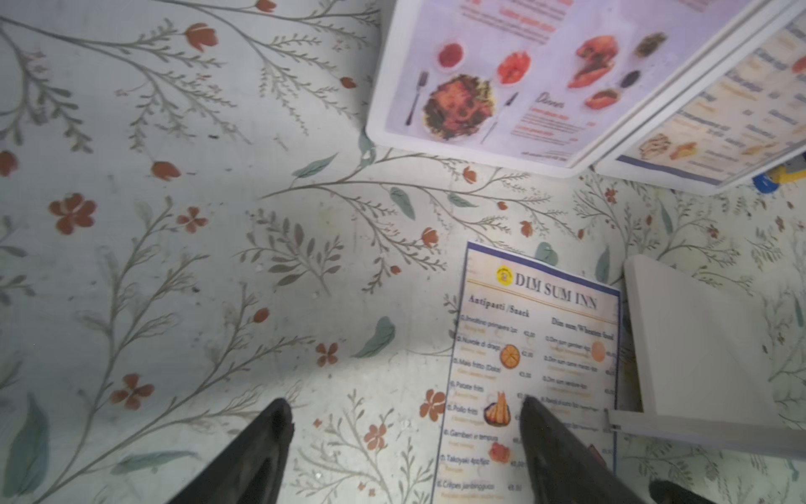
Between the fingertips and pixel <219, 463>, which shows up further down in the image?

Pixel <219, 463>.

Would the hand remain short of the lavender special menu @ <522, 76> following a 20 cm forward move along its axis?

Nope.

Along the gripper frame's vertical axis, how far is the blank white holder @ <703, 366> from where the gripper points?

Down 9.9 cm.

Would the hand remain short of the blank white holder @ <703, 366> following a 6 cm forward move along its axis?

Yep.

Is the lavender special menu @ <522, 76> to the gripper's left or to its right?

right

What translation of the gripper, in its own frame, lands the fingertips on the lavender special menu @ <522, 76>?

Right 5.9 cm / up 9.7 cm / forward 9.8 cm.

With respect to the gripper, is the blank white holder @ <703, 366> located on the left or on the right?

right

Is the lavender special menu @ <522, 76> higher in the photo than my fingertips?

Yep.

